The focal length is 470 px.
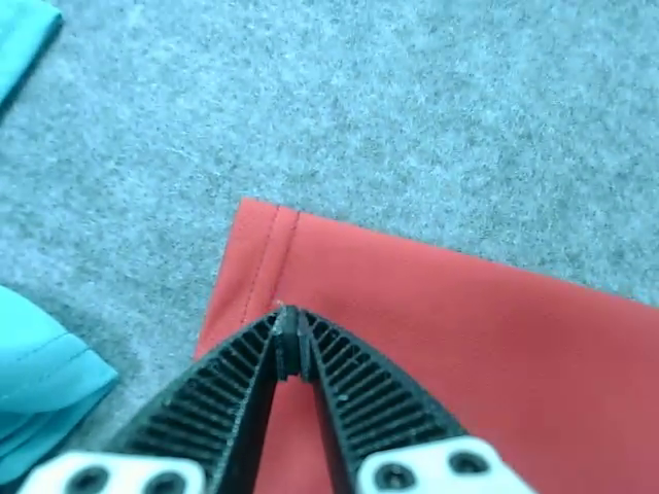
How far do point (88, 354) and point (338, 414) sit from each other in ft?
0.260

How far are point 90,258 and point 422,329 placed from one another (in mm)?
104

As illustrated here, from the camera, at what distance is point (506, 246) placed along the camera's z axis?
16.0 centimetres

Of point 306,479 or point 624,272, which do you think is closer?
point 306,479

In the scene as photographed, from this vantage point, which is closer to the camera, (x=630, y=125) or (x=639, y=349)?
(x=639, y=349)

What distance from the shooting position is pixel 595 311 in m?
0.147

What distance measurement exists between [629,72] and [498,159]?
0.217 ft

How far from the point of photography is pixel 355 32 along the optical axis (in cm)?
17.0

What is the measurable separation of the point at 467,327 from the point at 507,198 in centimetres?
5.0

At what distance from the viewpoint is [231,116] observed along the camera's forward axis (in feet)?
0.522

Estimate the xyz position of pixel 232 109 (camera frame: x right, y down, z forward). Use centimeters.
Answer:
(-3.0, -4.5, 16.0)

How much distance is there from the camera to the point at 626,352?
14.5cm

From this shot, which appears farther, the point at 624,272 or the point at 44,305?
the point at 624,272

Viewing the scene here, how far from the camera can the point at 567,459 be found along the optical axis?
0.456ft

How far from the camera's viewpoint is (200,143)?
0.513ft

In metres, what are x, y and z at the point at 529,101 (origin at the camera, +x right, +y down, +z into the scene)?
(0.076, -0.052, 0.172)

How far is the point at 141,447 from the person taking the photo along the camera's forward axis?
3.17 inches

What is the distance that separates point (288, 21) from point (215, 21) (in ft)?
0.084

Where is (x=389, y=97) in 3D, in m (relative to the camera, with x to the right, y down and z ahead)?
(0.025, -0.052, 0.167)

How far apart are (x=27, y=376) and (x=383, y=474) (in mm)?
92

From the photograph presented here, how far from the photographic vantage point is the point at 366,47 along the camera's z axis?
0.554ft
